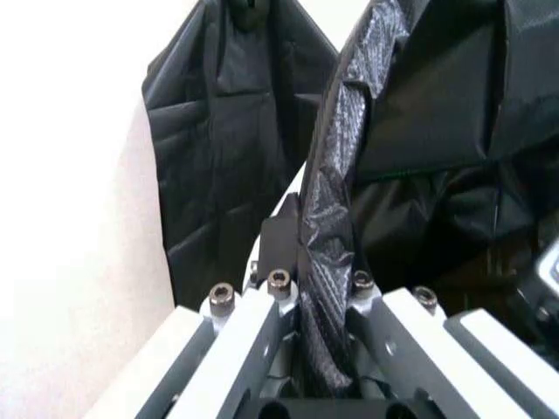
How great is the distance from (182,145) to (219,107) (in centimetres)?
6.8

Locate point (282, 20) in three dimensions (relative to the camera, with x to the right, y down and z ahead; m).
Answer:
(0.004, -0.181, 0.355)

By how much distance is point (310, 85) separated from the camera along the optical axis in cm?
37.5

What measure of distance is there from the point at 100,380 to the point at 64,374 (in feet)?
0.146

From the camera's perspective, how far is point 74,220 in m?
0.354

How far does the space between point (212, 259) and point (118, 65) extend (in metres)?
0.214

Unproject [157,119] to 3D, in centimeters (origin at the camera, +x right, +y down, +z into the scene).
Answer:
(-13.0, -7.5, 30.1)

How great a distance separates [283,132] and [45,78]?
28.5 cm

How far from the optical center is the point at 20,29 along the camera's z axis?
0.298 meters

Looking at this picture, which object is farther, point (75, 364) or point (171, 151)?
point (75, 364)

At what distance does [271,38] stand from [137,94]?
0.580 feet

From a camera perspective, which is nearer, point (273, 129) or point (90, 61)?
point (90, 61)

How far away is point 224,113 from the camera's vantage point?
1.220ft

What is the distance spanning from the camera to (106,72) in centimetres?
33.4

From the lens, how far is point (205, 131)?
1.173 ft

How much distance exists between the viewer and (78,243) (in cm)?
36.2

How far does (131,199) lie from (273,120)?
21.1 cm

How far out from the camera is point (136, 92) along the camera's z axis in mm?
350

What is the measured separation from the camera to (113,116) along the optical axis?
13.65 inches

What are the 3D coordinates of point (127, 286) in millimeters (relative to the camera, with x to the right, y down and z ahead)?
(-213, 78, 397)
